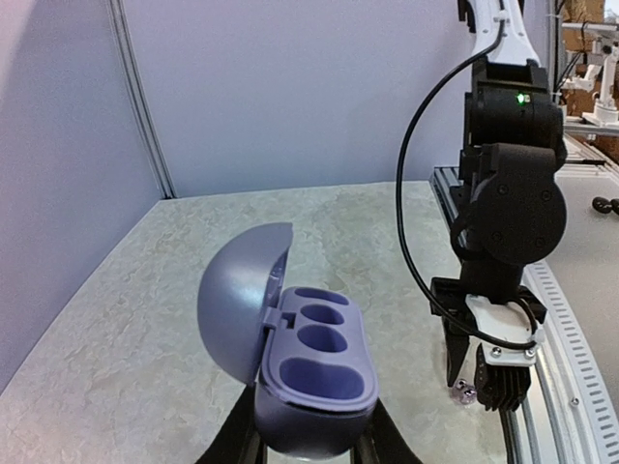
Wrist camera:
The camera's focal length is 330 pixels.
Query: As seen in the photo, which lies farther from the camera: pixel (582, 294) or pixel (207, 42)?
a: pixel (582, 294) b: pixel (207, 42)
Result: b
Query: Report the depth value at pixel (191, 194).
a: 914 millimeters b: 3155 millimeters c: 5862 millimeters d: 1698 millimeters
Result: a
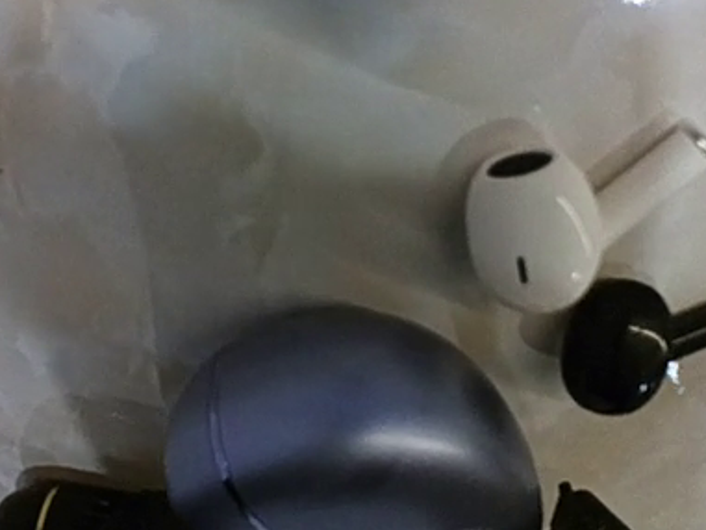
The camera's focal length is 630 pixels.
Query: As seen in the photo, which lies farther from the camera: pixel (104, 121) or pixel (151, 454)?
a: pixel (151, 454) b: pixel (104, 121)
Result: a
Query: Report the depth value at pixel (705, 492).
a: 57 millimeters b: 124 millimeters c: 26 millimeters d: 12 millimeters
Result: b
